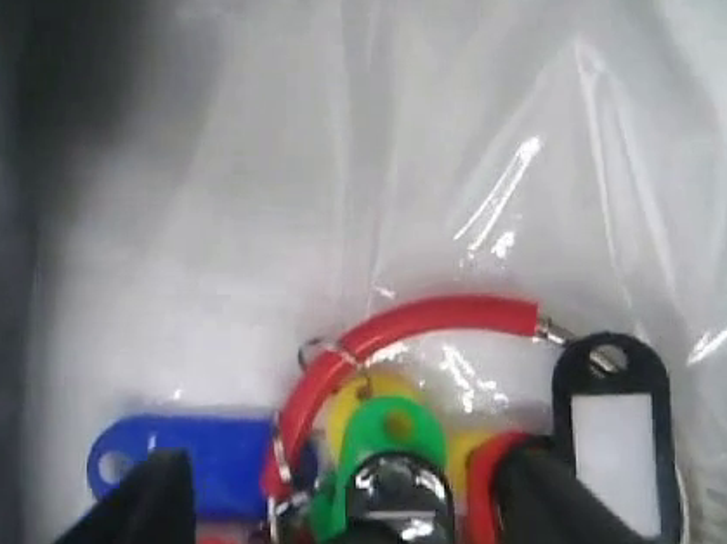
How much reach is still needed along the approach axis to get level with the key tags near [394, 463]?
0.041 m
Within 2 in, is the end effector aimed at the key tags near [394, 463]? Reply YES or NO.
YES
